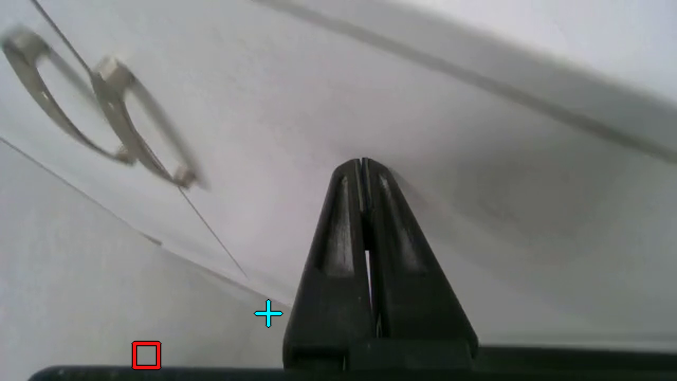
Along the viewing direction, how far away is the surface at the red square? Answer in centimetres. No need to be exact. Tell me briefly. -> Maybe 80 cm.
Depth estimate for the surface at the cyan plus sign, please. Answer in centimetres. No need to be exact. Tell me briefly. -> 83 cm, roughly.
